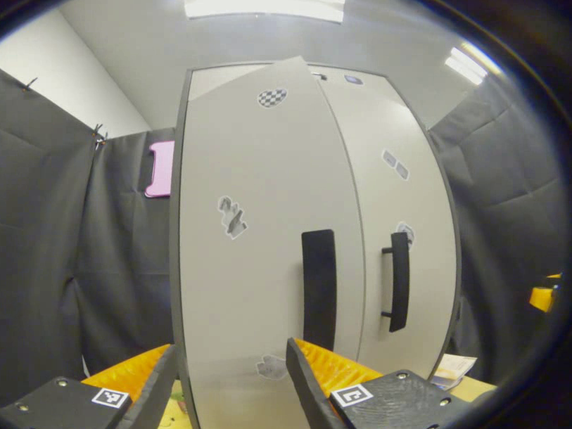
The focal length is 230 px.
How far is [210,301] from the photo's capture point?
11.26 inches

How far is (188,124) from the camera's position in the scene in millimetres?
373

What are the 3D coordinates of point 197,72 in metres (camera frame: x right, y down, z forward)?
(-0.188, -0.414, 0.429)

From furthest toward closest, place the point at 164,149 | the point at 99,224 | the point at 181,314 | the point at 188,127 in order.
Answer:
the point at 164,149, the point at 99,224, the point at 188,127, the point at 181,314

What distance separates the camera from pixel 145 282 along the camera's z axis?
722mm

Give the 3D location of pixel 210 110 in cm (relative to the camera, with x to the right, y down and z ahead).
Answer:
(-13.2, -23.3, 37.4)

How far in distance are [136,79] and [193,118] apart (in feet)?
8.044

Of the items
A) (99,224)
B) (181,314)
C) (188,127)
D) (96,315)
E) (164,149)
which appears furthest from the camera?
(164,149)

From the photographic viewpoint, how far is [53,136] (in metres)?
0.543

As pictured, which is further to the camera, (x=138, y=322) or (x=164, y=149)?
(x=164, y=149)

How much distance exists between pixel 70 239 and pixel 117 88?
2.047 meters

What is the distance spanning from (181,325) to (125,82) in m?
2.808

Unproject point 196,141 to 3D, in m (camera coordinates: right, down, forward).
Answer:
(-0.150, -0.151, 0.358)

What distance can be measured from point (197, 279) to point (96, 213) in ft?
2.805

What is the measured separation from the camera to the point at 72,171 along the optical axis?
26.85 inches

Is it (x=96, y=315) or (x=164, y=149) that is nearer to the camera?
(x=96, y=315)

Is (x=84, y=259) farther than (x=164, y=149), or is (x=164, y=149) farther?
(x=164, y=149)

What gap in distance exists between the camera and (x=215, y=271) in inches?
11.65

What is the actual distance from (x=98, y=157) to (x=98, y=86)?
123.4cm

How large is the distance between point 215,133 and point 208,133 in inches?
0.61

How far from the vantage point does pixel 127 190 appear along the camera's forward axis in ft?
2.765

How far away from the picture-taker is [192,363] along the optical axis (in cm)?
26.3

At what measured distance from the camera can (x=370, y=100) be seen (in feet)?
1.405
